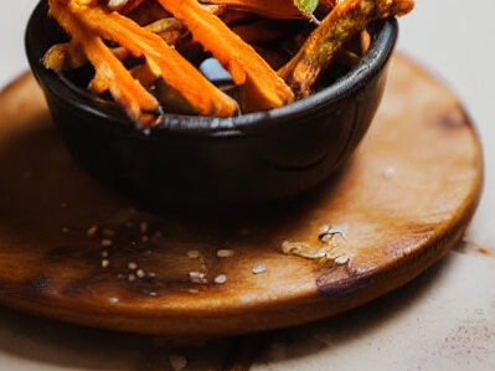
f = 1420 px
Q: Can you tell how far the black ceramic bowl at column 207, row 140 is from the camera? Use millimetres. Leave out the unit.
A: 465
